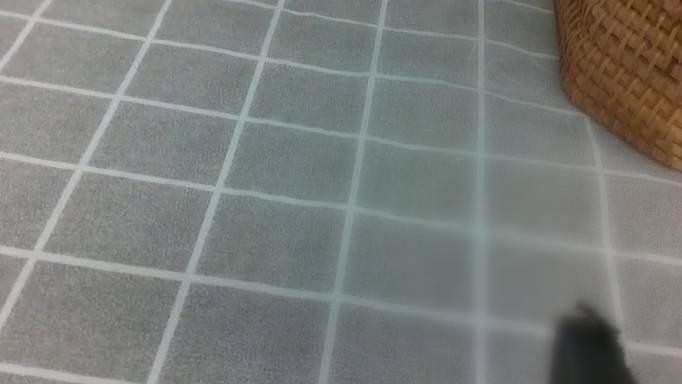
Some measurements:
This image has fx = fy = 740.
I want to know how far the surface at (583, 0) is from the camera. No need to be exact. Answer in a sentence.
The distance between the lens and the surface at (583, 0) is 31 cm.
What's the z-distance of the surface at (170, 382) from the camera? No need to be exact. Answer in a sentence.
In this image, the depth of the surface at (170, 382) is roughly 21 cm.
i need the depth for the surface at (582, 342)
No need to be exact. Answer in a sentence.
The depth of the surface at (582, 342) is 10 cm.
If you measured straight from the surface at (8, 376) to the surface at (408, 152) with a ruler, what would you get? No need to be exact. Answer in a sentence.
The distance from the surface at (8, 376) to the surface at (408, 152) is 15 cm.
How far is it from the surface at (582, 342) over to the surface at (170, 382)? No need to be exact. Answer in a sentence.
A straight line from the surface at (582, 342) to the surface at (170, 382) would be 14 cm long.
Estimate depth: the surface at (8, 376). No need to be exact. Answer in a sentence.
Along the camera's viewing axis, the surface at (8, 376) is 20 cm out.
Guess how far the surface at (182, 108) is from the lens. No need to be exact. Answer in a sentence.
The range from the camera to the surface at (182, 108) is 28 cm.
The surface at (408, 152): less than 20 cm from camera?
no
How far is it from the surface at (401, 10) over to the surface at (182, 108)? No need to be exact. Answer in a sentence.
The straight-line distance between the surface at (401, 10) and the surface at (182, 108) is 12 cm.
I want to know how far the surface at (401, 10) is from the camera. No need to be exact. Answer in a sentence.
The surface at (401, 10) is at a depth of 35 cm.
